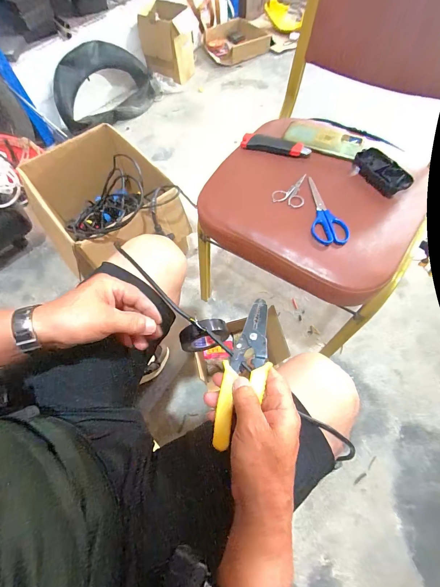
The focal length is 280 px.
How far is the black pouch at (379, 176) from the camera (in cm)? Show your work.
Endpoints: (358, 152), (403, 190)
Physical size ≈ 11.3 cm
Size in the image = √((403 − 358)² + (190 − 152)²) = 59 px
Distance = focal length × physical size / size in the image = 280 × 11.3 / 59 = 53.6 cm
